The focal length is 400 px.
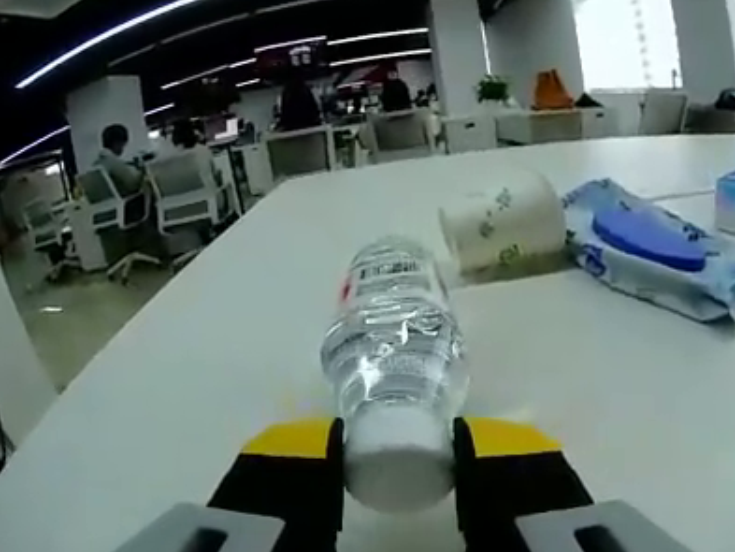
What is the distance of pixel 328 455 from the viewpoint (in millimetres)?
92

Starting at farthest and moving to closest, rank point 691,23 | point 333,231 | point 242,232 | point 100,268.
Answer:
point 100,268
point 691,23
point 242,232
point 333,231

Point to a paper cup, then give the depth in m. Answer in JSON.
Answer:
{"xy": [502, 223], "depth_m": 0.272}

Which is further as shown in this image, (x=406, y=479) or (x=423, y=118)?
(x=423, y=118)

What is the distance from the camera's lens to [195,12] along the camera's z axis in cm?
407.3

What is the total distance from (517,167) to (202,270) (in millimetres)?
552

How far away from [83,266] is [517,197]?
456.7 centimetres

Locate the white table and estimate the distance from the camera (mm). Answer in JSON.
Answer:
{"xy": [715, 451], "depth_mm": 100}

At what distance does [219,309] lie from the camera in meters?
0.321

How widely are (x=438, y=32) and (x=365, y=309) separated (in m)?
5.974

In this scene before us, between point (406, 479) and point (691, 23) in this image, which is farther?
point (691, 23)

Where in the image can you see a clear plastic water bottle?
(388,354)

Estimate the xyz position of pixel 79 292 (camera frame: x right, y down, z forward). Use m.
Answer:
(-2.749, 0.241, 3.044)

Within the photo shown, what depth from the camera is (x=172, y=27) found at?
4303mm

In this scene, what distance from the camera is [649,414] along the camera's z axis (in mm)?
134

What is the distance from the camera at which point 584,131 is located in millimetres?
2977

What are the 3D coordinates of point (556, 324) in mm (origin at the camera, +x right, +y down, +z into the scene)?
(111, 31, 216)

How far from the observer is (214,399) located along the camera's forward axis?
210mm

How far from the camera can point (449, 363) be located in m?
0.126

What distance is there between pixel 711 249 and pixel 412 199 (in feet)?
1.337
